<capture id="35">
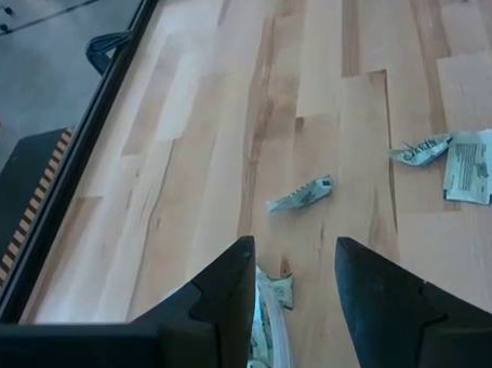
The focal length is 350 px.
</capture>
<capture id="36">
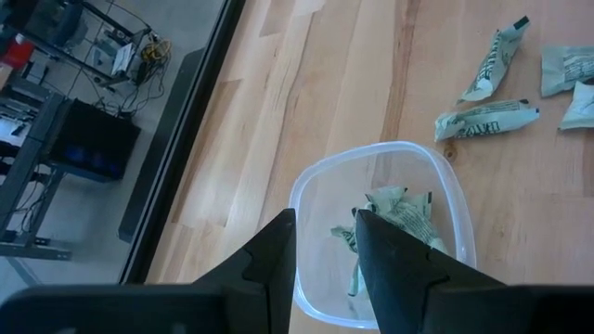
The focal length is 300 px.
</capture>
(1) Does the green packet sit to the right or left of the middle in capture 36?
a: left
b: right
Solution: b: right
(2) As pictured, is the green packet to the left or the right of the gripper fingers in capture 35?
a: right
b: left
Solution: a: right
